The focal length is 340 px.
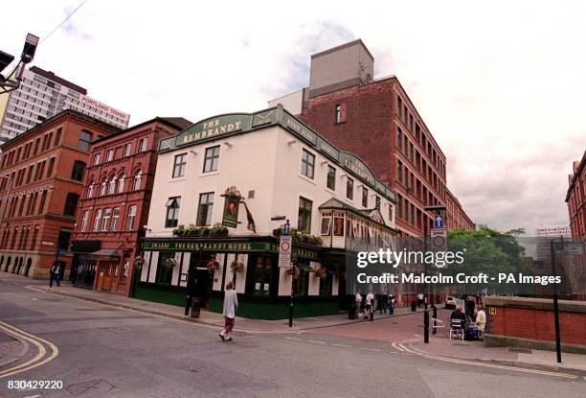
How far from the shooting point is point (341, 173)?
26.9m

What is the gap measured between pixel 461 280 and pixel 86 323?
45.0 feet

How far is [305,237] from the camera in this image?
834 inches

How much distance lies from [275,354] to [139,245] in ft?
64.5

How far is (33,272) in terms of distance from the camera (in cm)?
3638

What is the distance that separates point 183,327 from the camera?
45.9 ft

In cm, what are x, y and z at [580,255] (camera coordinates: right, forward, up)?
(877, 1043, -172)

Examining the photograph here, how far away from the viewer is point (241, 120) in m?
22.3

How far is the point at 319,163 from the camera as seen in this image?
24.0 m

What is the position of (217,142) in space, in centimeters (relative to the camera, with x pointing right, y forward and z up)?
(-507, 2306, 381)

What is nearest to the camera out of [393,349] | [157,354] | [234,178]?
[157,354]

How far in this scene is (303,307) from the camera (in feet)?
69.2

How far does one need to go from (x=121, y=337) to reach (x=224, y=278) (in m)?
9.43

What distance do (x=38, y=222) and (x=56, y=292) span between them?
18397mm

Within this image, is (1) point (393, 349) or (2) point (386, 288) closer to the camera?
(1) point (393, 349)

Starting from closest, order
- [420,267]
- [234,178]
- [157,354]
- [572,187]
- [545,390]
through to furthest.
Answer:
1. [545,390]
2. [157,354]
3. [420,267]
4. [234,178]
5. [572,187]

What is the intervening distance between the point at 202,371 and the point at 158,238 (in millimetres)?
18253

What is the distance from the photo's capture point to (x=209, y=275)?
806 inches

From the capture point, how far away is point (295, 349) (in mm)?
10828

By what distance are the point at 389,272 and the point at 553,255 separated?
29.0 ft

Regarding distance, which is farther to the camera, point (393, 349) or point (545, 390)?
point (393, 349)

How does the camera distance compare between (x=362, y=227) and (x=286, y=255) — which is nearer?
(x=286, y=255)

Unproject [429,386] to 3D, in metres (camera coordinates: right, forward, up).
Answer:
(2.91, 7.29, -4.00)
